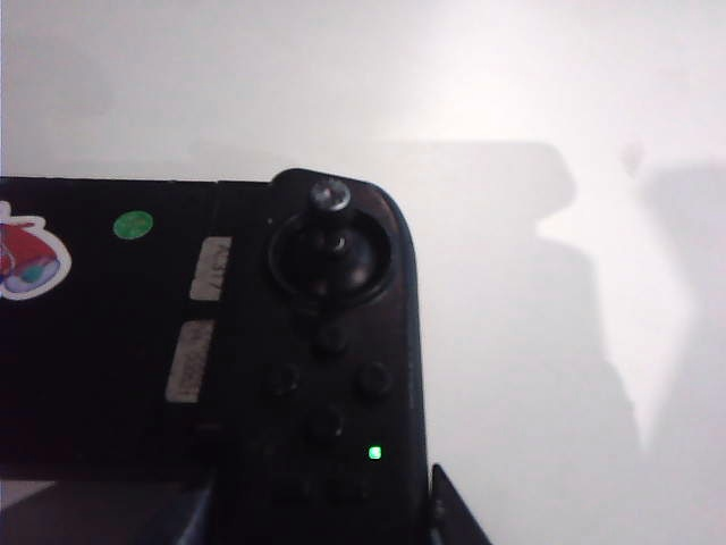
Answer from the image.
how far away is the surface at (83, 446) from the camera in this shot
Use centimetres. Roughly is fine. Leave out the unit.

11

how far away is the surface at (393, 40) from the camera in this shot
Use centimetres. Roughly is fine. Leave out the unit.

23

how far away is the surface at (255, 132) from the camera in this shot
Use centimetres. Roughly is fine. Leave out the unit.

20

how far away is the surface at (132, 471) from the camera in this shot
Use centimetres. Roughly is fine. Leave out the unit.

11

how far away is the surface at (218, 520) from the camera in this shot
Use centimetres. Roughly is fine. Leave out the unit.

9

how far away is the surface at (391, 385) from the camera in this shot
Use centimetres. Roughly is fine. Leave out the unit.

10

